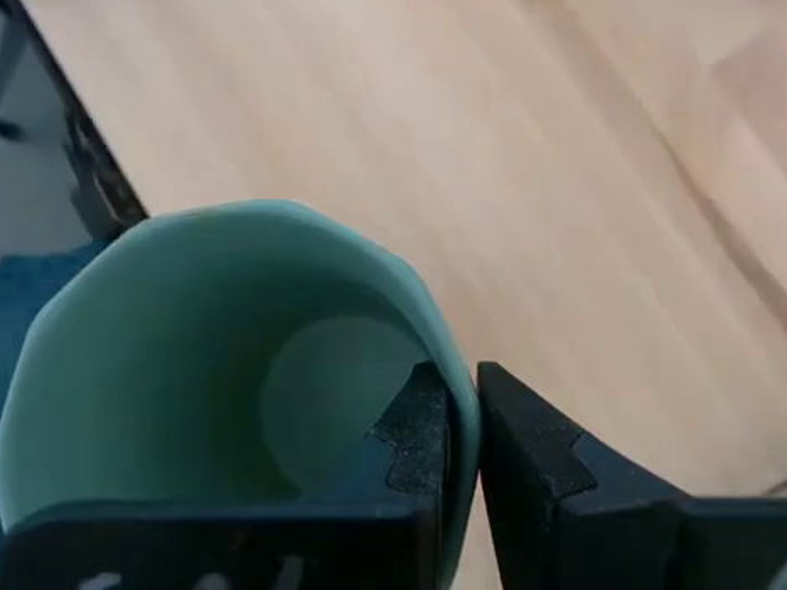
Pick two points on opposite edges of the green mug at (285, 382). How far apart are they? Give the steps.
Physical span ≈ 8.0 cm
Endpoints: (24, 349), (477, 407)
Span in the image = √((477 − 24)² + (407 − 349)²) = 457 px
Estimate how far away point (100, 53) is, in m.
0.268
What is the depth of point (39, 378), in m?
0.100
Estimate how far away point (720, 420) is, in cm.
35.3
